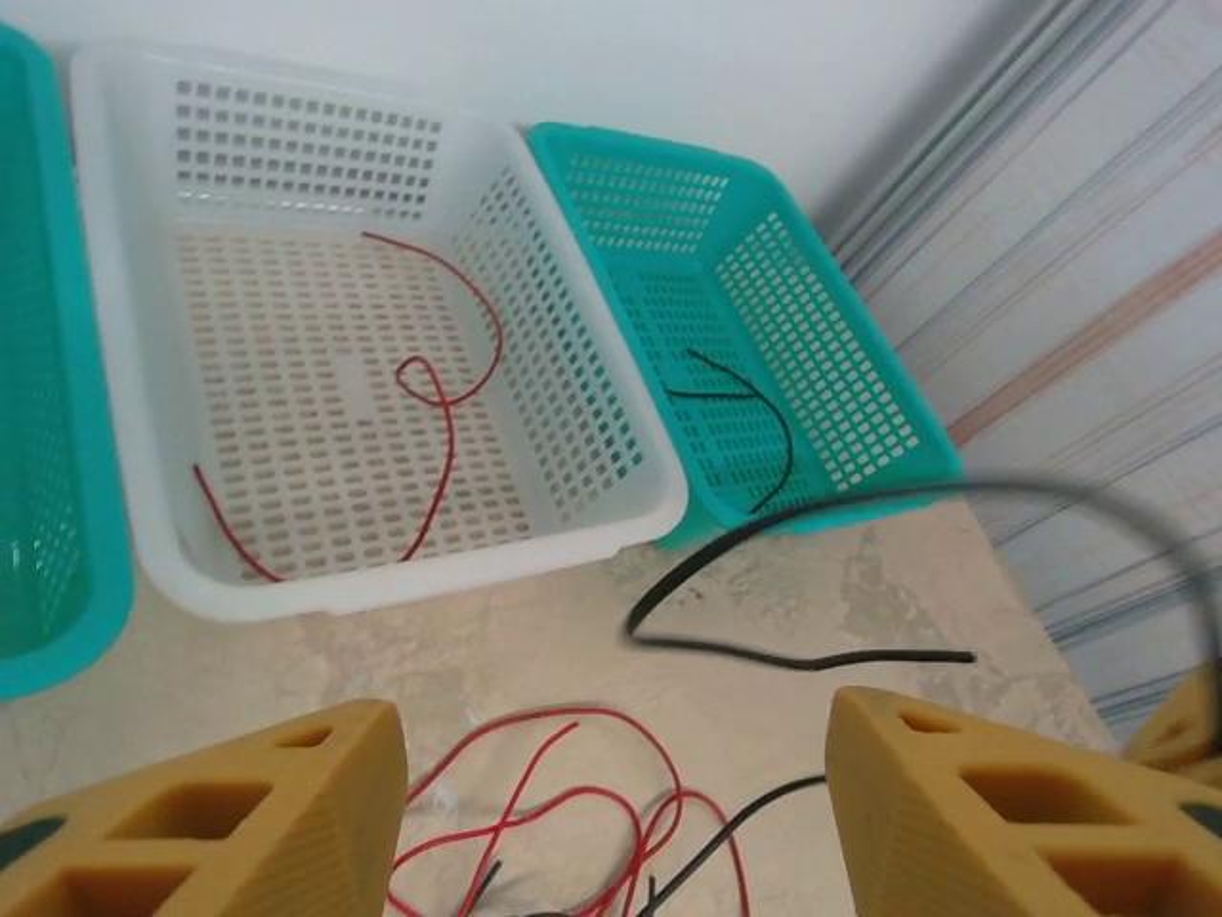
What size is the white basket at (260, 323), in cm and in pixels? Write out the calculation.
Physical size ~ 26.9 cm
Edges: (106, 348), (587, 269)
Apparent size = sqrt((587 - 106)**2 + (348 - 269)**2) = 487 px
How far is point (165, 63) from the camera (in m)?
0.418
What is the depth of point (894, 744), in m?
0.075
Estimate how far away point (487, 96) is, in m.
0.602
